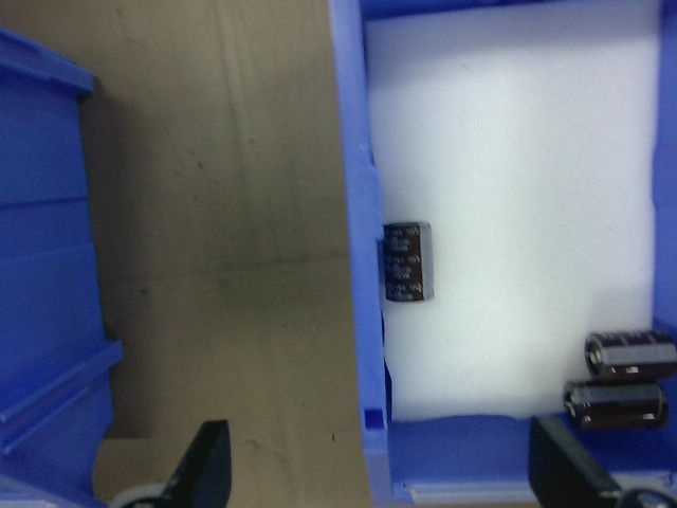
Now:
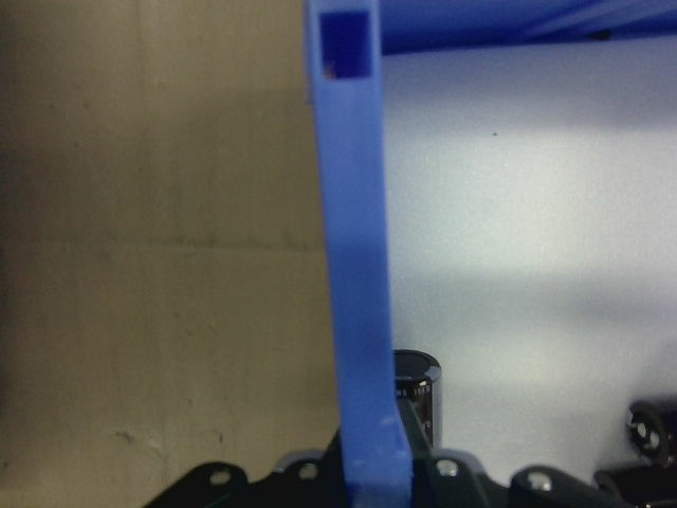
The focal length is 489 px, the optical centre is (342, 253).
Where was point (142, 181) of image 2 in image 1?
[245, 218]
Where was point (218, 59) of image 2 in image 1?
[292, 113]
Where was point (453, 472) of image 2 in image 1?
on the gripper
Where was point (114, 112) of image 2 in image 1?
[220, 168]
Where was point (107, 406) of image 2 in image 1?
[236, 416]
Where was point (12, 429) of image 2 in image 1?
[162, 445]
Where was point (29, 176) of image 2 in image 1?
[163, 228]
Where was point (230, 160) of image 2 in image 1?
[310, 189]
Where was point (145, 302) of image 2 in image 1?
[258, 318]
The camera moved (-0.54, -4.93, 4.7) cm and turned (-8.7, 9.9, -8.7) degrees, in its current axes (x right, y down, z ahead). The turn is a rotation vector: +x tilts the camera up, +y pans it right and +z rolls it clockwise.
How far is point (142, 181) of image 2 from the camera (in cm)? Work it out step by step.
Match in image 1: (245, 218)
Lens distortion: small
With the camera's turn undone = (245, 218) rotated by (8.7, -9.9, 8.7) degrees = (162, 116)
Disparity in y = 116 - 181 = -65 px
Pixels from centre = 116 - 253 = -137 px
Depth = (focal length * move down - pixels from centre * move ahead) / disparity = (489 * (-4.93) - (-137) * 4.7) / (-65) = (-2410.77 - (-643.9)) / (-65) = -1766.87 / (-65) = 27.2 cm
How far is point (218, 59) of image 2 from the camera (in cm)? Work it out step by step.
Match in image 1: (292, 113)
Lens distortion: small
With the camera's turn undone = (292, 113) rotated by (8.7, -9.9, 8.7) degrees = (229, 9)
Disparity in y = 9 - 59 = -50 px
Pixels from centre = 9 - 253 = -244 px
Depth = (focal length * move down - pixels from centre * move ahead) / disparity = (489 * (-4.93) - (-244) * 4.7) / (-50) = (-2410.77 - (-1146.8)) / (-50) = -1263.97 / (-50) = 25.3 cm
